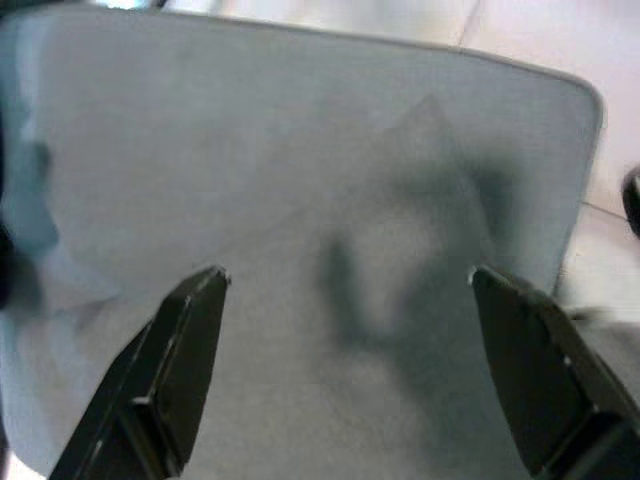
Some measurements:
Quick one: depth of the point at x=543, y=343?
Close to 7.9cm.
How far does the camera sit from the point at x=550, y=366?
About 7.6cm.
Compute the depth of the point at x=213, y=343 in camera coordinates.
Roughly 10.0cm.
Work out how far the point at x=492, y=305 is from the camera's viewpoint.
It's roughly 10.2cm from the lens.
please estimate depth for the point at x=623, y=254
That's 62.4cm.
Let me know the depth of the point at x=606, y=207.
It's 61.9cm away.
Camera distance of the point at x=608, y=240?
About 62.7cm.
